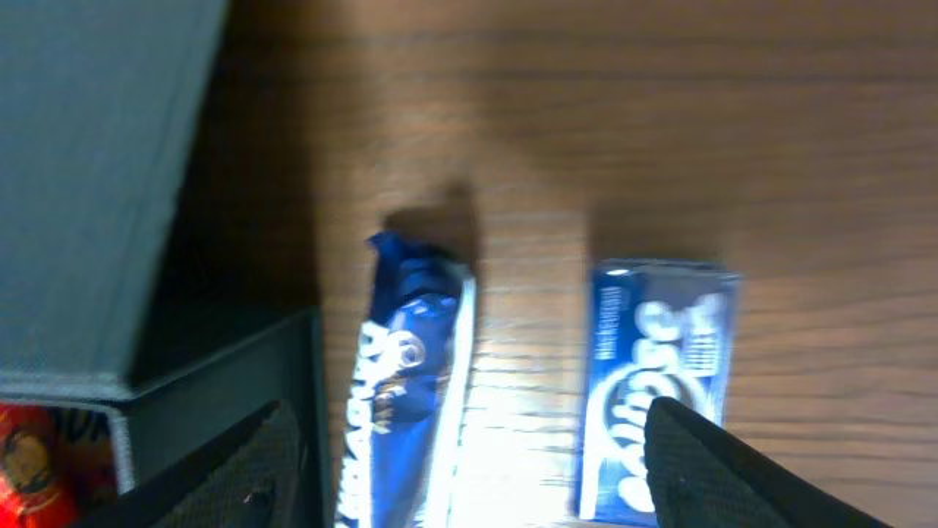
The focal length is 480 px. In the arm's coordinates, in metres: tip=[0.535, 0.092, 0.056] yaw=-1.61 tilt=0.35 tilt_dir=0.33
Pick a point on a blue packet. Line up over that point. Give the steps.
Blue packet: at (415, 342)
Where the gripper would land: (490, 346)
Gap right in the image: about -0.019 m
Gap up in the image: about 0.007 m
Image right, in the arm's axes = (cos(yaw), sin(yaw)) = (cos(-1.61), sin(-1.61)) = (-0.039, -0.999)
Image up, in the arm's axes = (-sin(yaw), cos(yaw)) = (0.999, -0.039)
Move = gap right * image right + gap up * image up = -0.019 * (-0.039, -0.999) + 0.007 * (0.999, -0.039) = (0.008, 0.019) m
New position = tip + move = (0.535, 0.092) + (0.008, 0.019) = (0.543, 0.111) m
Distance to move = sqrt(0.008^2 + 0.019^2) = 0.021 m
Lined up before moving (within 0.02 m)? 0.021 >= 0.02, so no
